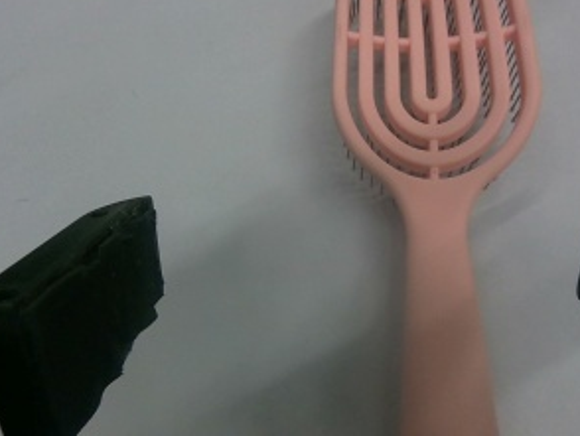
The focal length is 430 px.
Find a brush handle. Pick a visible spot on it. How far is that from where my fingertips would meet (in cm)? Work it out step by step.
Where the fingertips would meet: at (366, 228), depth ≈ 11.4 cm
Brush handle: at (446, 381), depth ≈ 12.0 cm
Ahead = object depth - fingertip depth = 12.0 - 11.4 = 0.6 cm
Right of the fingertips ≈ 2.3 cm
Down from the fingertips ≈ 4.4 cm
Distance = sqrt(ahead^2 + right^2 + down^2) = sqrt(0.6^2 + 2.3^2 + 4.4^2) = 5.0 cm
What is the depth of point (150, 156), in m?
0.19
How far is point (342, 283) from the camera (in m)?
0.16
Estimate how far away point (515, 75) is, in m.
0.15
